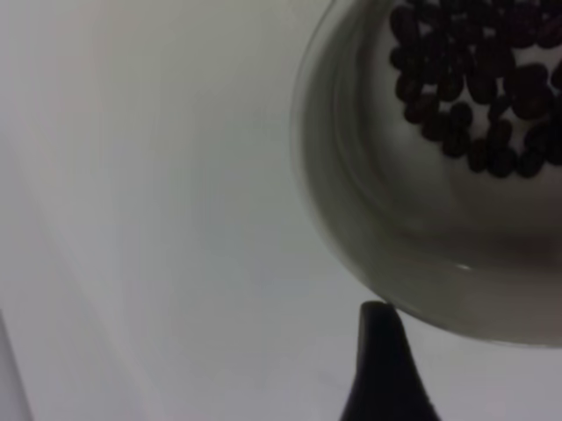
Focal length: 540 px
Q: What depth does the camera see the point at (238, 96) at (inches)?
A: about 8.7 in
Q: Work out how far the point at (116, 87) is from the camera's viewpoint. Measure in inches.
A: about 9.6 in
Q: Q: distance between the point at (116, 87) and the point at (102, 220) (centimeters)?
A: about 7.9 cm
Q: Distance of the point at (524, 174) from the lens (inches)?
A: about 7.5 in
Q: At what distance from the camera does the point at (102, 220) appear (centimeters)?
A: about 29.0 cm
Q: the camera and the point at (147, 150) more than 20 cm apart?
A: yes
